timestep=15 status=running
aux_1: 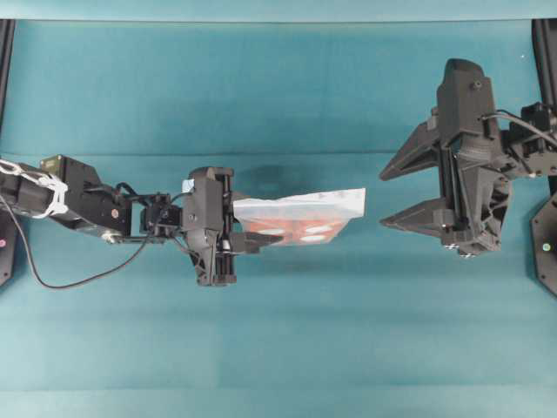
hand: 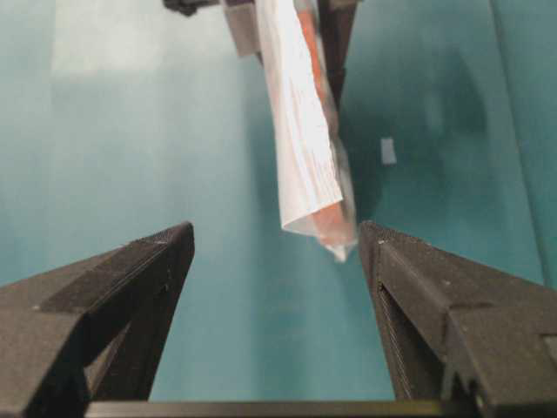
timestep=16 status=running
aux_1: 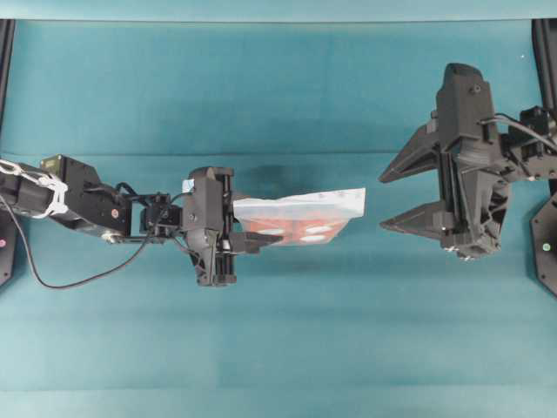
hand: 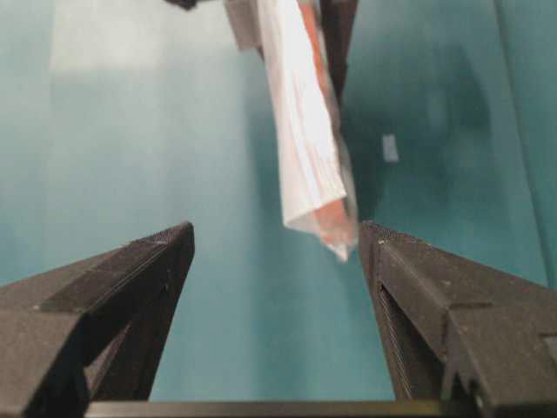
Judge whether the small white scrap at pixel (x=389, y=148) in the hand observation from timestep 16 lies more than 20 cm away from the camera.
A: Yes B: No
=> A
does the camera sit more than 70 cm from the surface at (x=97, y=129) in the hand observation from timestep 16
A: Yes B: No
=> B
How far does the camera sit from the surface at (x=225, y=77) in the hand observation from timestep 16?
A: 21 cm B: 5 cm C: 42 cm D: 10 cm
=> C
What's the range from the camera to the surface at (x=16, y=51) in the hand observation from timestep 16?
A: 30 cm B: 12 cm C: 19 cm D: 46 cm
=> D
